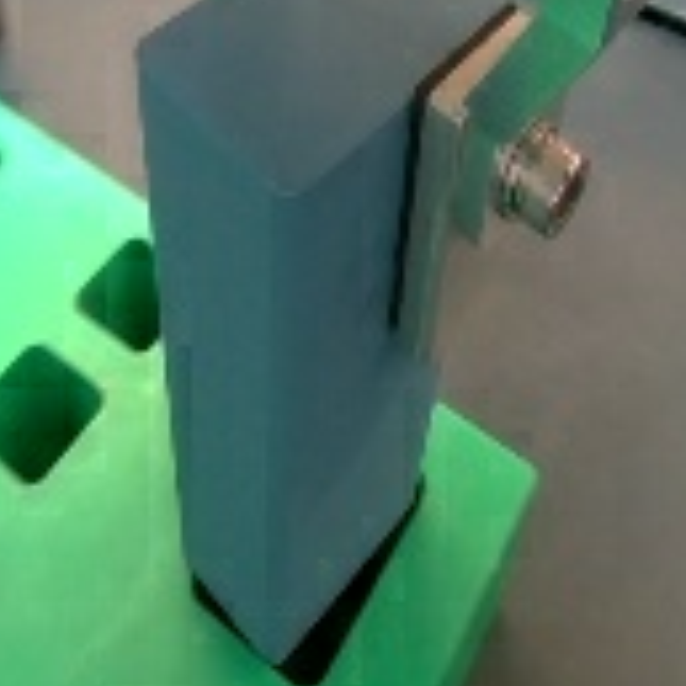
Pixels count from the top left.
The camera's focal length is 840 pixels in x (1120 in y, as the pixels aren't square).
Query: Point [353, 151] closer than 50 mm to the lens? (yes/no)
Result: No
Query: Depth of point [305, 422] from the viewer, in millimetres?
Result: 133 mm
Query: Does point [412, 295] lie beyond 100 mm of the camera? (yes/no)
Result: Yes
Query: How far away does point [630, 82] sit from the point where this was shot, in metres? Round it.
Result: 0.38 m
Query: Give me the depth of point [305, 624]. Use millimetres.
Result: 173 mm
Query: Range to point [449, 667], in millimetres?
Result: 179 mm
